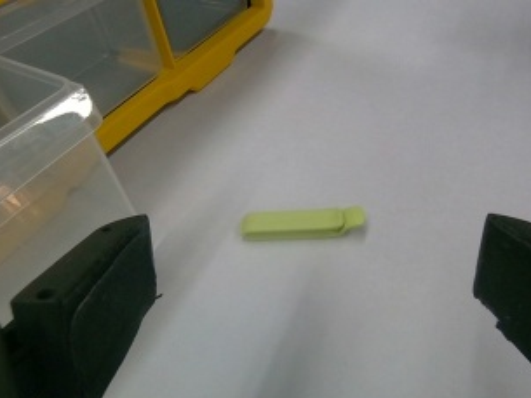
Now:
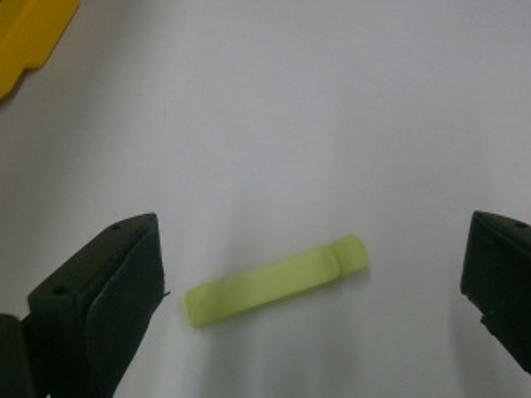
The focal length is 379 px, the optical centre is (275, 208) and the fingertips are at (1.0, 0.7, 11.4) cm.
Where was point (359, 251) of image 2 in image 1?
[359, 215]
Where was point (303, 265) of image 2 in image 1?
[320, 215]
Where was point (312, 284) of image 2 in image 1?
[322, 227]
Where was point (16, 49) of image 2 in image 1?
[190, 76]
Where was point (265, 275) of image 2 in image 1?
[295, 215]
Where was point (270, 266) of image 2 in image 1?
[300, 211]
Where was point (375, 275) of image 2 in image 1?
[369, 238]
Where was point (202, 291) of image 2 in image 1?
[255, 216]
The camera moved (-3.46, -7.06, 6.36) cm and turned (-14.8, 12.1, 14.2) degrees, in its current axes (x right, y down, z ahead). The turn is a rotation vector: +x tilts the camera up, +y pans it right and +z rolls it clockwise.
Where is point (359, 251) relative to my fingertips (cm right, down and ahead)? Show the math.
Same point in image 1: (359, 215)
Lens distortion: small
With the camera's turn undone = (359, 215) rotated by (14.8, -12.1, -14.2) degrees = (266, 106)
Disparity in y = 106 - 251 = -145 px
Pixels from centre = 106 - 208 = -102 px
Depth = (focal length * move down - pixels from centre * move ahead) / disparity = (379 * (-7.06) - (-102) * 6.36) / (-145) = (-2675.74 - (-648.72)) / (-145) = -2027.02 / (-145) = 14.0 cm
Right of the camera = (x - centre x) * depth / focal length = (359 - 275) * 14.0 / 379 = 3.1 cm
Down from the camera = (y - centre y) * depth / focal length = (251 - 208) * 14.0 / 379 = 1.6 cm
From the fingertips = (right, down, depth) - fingertips = (3.1, 1.6, 14.0) - (1.0, 0.7, 11.4) = (2.1, 0.9, 2.6) cm
Between the fingers? no
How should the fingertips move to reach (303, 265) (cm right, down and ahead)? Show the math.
Same point in image 1: (320, 215)
Lens distortion: small
With the camera's turn undone = (320, 215) rotated by (14.8, -12.1, -14.2) degrees = (228, 114)
Disparity in y = 114 - 265 = -151 px
Pixels from centre = 114 - 208 = -94 px
Depth = (focal length * move down - pixels from centre * move ahead) / disparity = (379 * (-7.06) - (-94) * 6.36) / (-151) = (-2675.74 - (-597.84)) / (-151) = -2077.9 / (-151) = 13.8 cm
Right of the camera = (x - centre x) * depth / focal length = (303 - 275) * 13.8 / 379 = 1.0 cm
Down from the camera = (y - centre y) * depth / focal length = (265 - 208) * 13.8 / 379 = 2.1 cm
From the fingertips = (right, down, depth) - fingertips = (1.0, 2.1, 13.8) - (1.0, 0.7, 11.4) = (0.0, 1.4, 2.4) cm
Between the fingers? no
